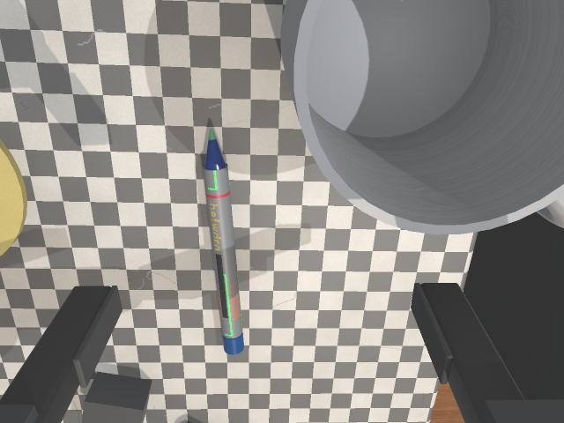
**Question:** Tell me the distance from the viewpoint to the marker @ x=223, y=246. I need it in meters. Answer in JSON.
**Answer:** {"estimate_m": 0.216}

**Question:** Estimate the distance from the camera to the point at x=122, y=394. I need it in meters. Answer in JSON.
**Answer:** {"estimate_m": 0.253}

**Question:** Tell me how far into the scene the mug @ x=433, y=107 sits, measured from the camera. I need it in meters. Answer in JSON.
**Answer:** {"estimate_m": 0.198}

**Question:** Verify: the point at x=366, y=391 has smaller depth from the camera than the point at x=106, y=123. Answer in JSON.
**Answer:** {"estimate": false}

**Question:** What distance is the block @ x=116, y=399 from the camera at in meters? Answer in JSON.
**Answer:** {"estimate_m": 0.249}

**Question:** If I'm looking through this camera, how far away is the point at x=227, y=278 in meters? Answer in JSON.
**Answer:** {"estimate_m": 0.224}

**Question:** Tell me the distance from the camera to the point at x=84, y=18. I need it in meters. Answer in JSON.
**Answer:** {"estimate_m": 0.181}

